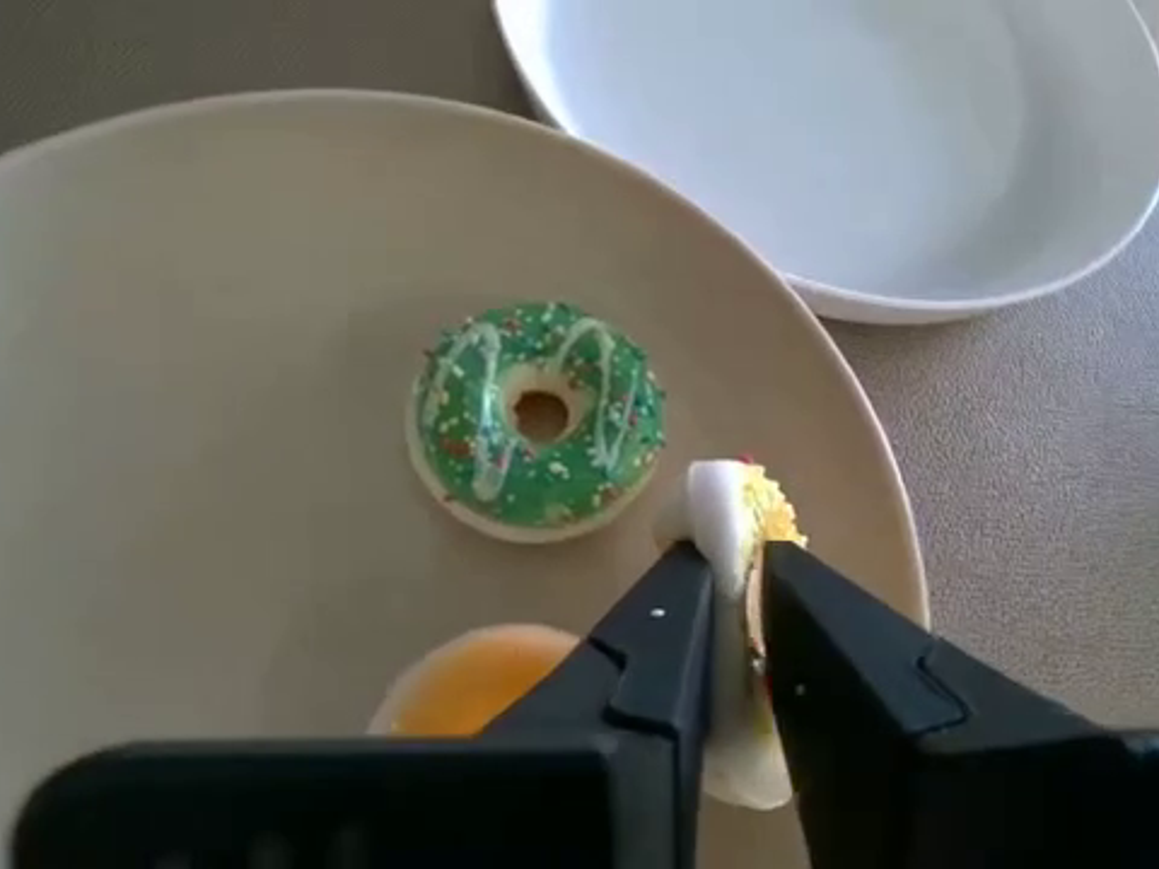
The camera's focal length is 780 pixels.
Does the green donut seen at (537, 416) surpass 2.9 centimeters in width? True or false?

True.

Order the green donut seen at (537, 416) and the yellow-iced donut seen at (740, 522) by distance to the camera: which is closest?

yellow-iced donut

